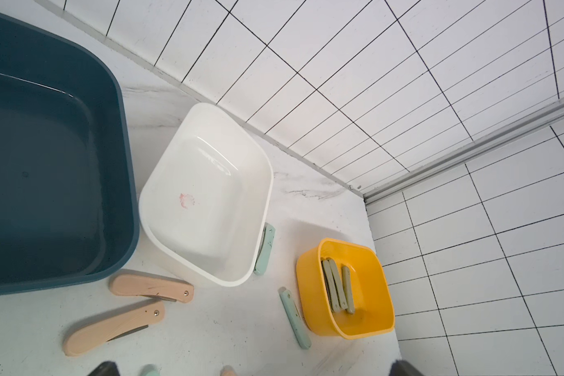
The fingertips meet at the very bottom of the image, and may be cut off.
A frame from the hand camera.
How far should the hand move laterally to line up with the white box seen at x=262, y=173? Tell me briefly.
Looks like 2.5 cm to the right.
Determine how far the end effector tips are from the yellow box seen at x=303, y=284. Answer in a sentence.
The gap is 40.8 cm.
Distance of the white box seen at x=262, y=173 from the lens? Answer in a sentence.
I'd say 46.5 cm.
